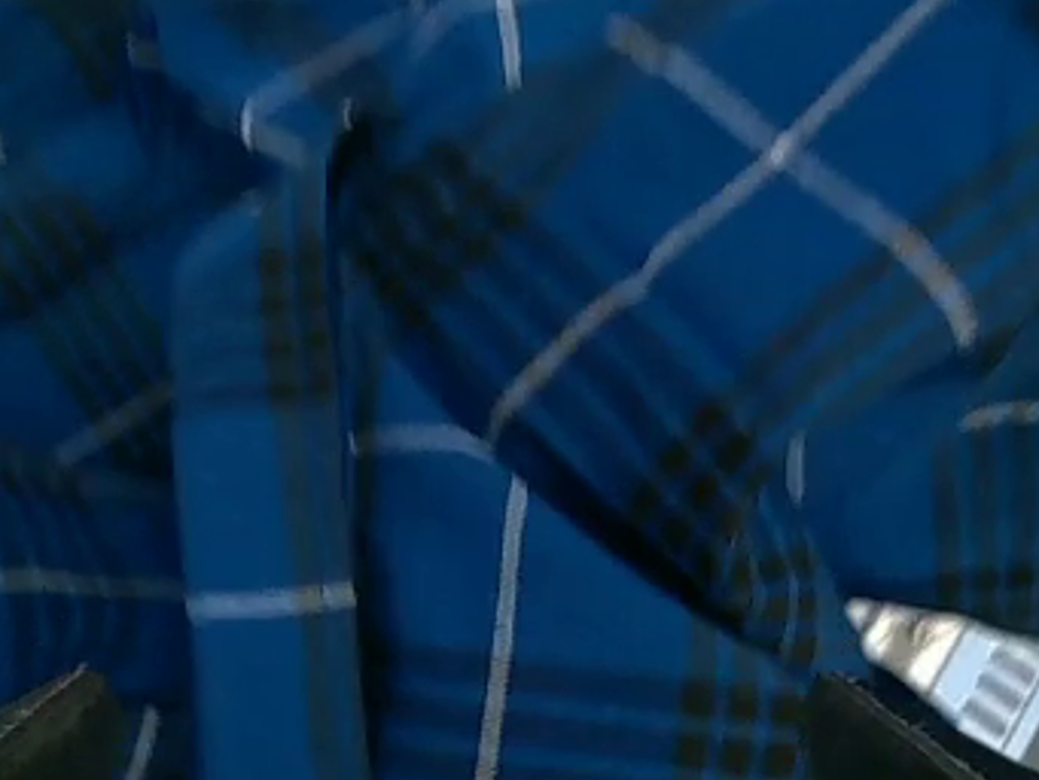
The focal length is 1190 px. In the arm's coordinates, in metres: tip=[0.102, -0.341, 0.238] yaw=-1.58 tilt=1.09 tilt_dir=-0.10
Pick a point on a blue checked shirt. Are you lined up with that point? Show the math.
Blue checked shirt: pixel (333, 327)
Going straight down, the gripper lands at: (391, 755)
Error right in the image: about -0.015 m
Error up in the image: about 0.093 m
Image right, in the arm's axes = (cos(yaw), sin(yaw)) = (cos(-1.58), sin(-1.58)) = (-0.009, -1.000)
Image up, in the arm's axes = (-sin(yaw), cos(yaw)) = (1.000, -0.009)
Move = error right * image right + error up * image up = -0.015 * (-0.009, -1.000) + 0.093 * (1.000, -0.009) = (0.093, 0.014) m
Goal = tip + move = (0.102, -0.341) + (0.093, 0.014) = (0.195, -0.327) m
Distance to move = sqrt(0.093^2 + 0.014^2) = 0.094 m
Lined up (within 0.02 m)? 0.094 >= 0.02, so no
